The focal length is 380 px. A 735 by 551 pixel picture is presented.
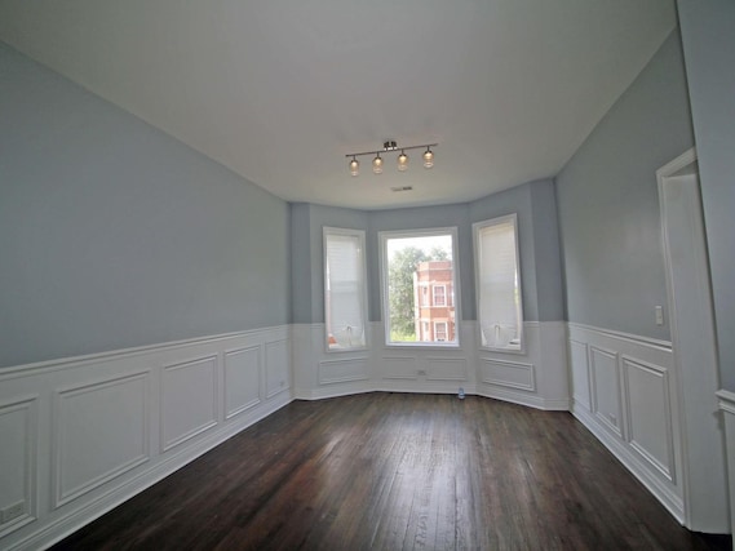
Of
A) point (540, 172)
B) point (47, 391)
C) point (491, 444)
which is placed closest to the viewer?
point (47, 391)

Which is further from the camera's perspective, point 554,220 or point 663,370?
point 554,220

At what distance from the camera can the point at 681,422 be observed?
7.48 feet

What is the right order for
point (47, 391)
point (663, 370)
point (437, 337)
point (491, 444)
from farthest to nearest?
point (437, 337) > point (491, 444) > point (663, 370) > point (47, 391)

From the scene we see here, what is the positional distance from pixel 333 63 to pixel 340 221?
11.3 feet

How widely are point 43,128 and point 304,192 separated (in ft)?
9.64

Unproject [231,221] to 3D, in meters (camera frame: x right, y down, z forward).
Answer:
(-1.44, -0.58, 3.99)

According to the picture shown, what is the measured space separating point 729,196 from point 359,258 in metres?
4.59

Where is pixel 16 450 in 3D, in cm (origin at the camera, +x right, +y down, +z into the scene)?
(-185, 92, 193)

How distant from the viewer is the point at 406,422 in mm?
4233

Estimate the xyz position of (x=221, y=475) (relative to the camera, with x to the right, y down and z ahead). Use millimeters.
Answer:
(-1152, 1574, 2956)

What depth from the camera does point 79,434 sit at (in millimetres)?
2270

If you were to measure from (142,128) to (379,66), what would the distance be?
186cm

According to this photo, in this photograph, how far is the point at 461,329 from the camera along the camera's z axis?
5.53 metres

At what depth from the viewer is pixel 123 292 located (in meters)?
2.62

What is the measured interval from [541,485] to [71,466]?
3.07 metres

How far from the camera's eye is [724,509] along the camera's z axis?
2.16m

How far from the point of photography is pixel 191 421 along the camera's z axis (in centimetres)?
327

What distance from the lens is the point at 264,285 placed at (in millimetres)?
4620

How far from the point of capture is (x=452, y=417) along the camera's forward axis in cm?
439

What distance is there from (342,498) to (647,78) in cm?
333

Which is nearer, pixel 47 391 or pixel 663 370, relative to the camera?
pixel 47 391

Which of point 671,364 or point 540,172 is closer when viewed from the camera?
point 671,364
